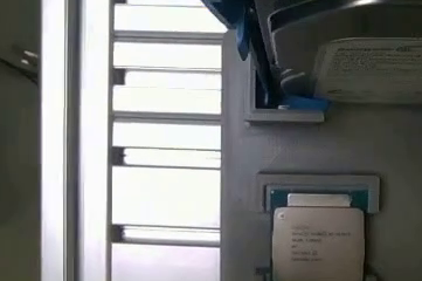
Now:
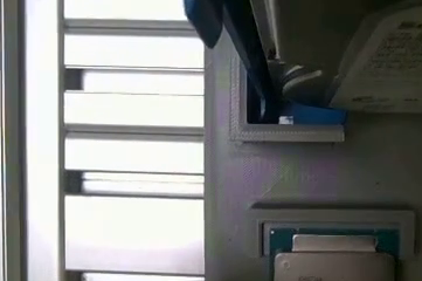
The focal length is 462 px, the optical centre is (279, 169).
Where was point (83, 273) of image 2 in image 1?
[124, 227]
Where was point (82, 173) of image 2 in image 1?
[124, 150]
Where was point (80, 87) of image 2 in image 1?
[123, 82]
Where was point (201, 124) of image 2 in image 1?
[219, 111]
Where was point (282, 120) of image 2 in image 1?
[280, 107]
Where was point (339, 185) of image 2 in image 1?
[323, 158]
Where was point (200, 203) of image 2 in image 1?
[217, 172]
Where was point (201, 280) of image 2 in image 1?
[217, 232]
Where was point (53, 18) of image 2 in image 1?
[105, 30]
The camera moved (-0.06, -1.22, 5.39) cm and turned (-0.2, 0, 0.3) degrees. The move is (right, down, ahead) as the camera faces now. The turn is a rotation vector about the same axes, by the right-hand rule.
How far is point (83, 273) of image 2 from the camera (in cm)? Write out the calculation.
Same point in image 1: (124, 227)
Lens distortion: small
Without the rotation = (124, 227) rotated by (0.2, 0, -0.3) degrees = (124, 226)
Disparity in y = 226 - 273 = -47 px
Pixels from centre = 226 - 169 = 57 px
Depth = (focal length * move down - pixels from centre * move ahead) / disparity = (462 * (-1.22) - 57 * 5.39) / (-47) = (-563.64 - 307.23) / (-47) = -870.87 / (-47) = 18.5 cm
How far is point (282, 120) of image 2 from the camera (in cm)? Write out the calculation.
Same point in image 1: (280, 107)
Lens distortion: small
Without the rotation = (280, 107) rotated by (0.2, 0, -0.3) degrees = (280, 105)
Disparity in y = 105 - 120 = -15 px
Pixels from centre = 105 - 169 = -64 px
Depth = (focal length * move down - pixels from centre * move ahead) / disparity = (462 * (-1.22) - (-64) * 5.39) / (-15) = (-563.64 - (-344.96)) / (-15) = -218.68 / (-15) = 14.6 cm
